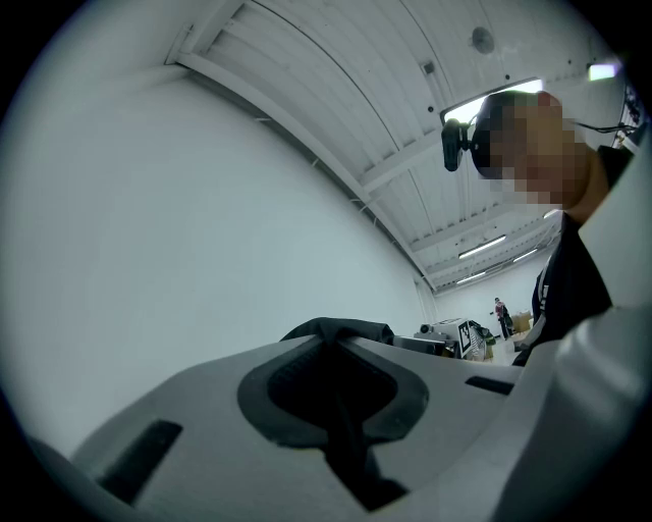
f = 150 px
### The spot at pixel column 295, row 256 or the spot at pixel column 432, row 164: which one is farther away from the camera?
The spot at pixel column 432, row 164 is the more distant one.

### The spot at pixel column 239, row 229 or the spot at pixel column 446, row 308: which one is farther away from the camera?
The spot at pixel column 446, row 308 is the more distant one.

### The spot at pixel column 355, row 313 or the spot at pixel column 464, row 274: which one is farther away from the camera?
The spot at pixel column 464, row 274 is the more distant one.

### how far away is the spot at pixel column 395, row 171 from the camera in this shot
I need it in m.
It's roughly 1.30 m from the lens.

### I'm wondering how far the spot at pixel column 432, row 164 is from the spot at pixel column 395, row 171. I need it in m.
Around 0.61 m.

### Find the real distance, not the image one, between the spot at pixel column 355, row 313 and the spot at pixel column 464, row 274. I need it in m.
~6.09 m

